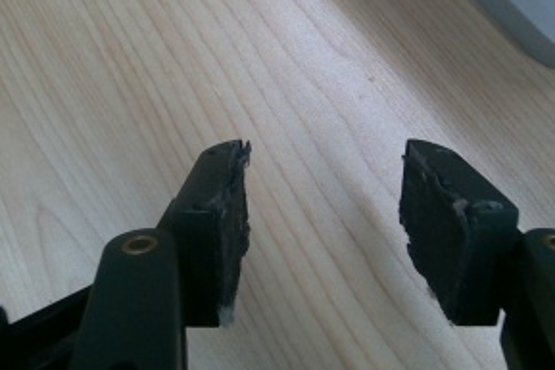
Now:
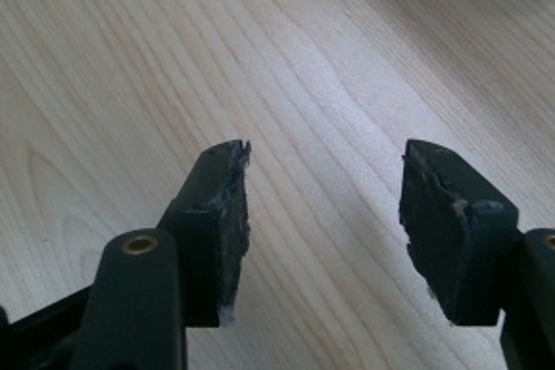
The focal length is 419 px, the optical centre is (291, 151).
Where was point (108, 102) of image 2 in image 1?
[119, 159]
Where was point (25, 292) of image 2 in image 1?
hidden
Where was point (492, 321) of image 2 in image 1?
on the gripper
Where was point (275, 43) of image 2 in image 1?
[294, 105]
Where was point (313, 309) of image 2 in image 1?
out of view
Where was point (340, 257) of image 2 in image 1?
[353, 340]
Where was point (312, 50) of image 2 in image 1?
[331, 116]
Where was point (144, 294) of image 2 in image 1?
on the gripper
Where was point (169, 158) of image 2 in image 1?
hidden
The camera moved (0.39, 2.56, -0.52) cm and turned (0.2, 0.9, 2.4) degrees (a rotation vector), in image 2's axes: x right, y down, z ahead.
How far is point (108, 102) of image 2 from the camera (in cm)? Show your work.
In image 1: (119, 159)
Lens distortion: small
Corrected for the turn = (119, 159) rotated by (-0.2, -0.9, -2.4) degrees = (112, 168)
Shift in y = 168 - 102 = 66 px
Pixels from centre = 168 - 151 = 17 px
Depth = (focal length * move down - pixels from centre * move ahead) / shift = (419 * 2.56 - 17 * (-0.52)) / 66 = (1072.64 - (-8.84)) / 66 = 1081.48 / 66 = 16.4 cm
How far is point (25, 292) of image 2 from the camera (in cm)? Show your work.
In image 1: hidden, so can't triangulate
Depth by eye ~ 14.9 cm
